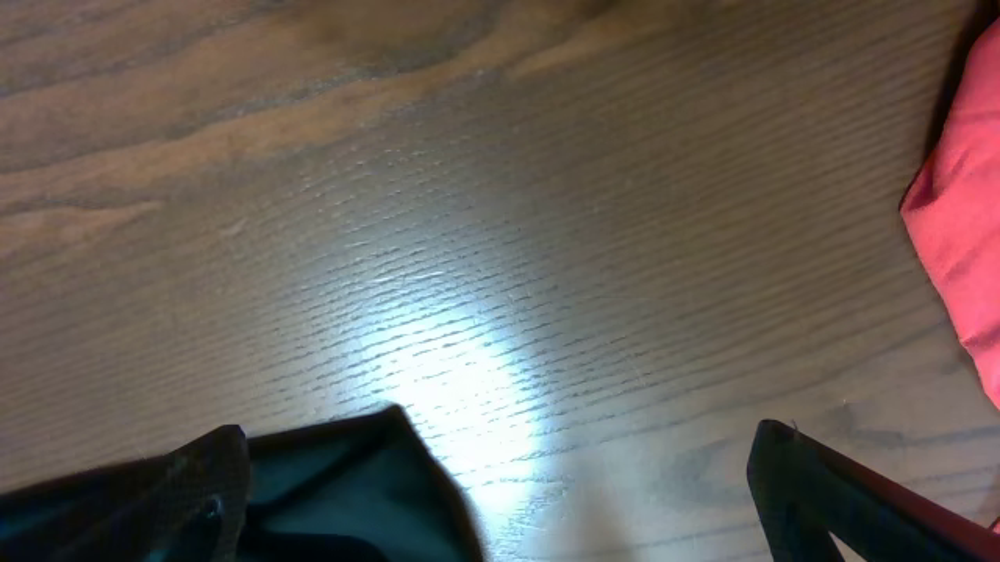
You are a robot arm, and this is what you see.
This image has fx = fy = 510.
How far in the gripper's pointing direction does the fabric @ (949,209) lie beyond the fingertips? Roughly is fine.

Around 5 in

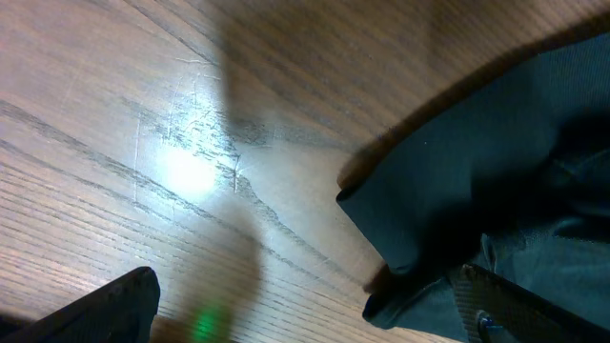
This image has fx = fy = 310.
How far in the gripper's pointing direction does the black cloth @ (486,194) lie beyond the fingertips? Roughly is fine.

Around 3 in

